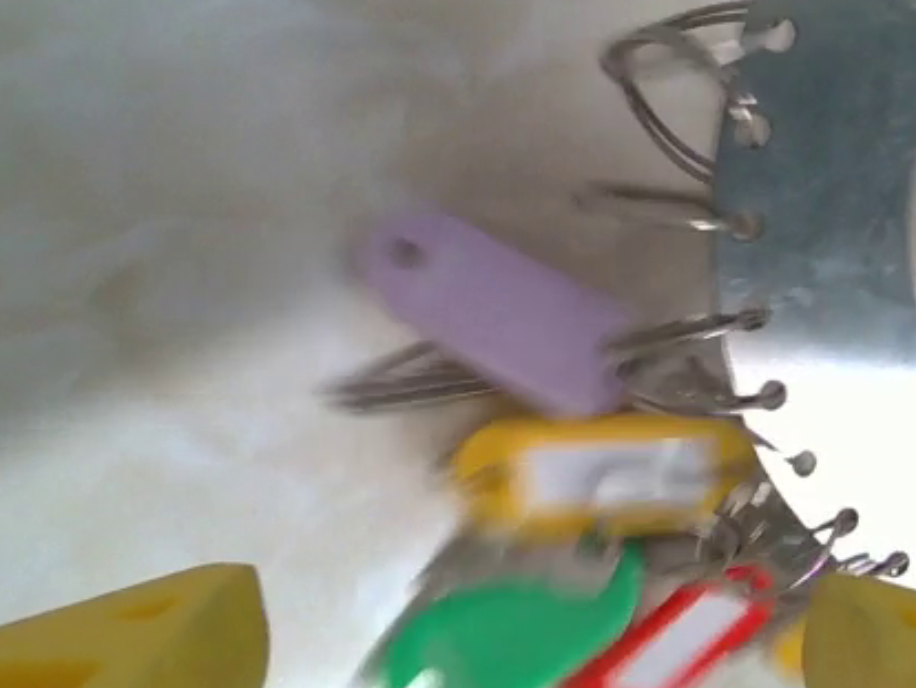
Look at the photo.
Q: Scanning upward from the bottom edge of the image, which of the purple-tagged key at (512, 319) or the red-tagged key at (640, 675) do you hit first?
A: the red-tagged key
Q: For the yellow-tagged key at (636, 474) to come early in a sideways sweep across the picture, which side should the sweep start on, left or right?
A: right
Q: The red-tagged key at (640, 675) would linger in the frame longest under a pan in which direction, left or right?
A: right
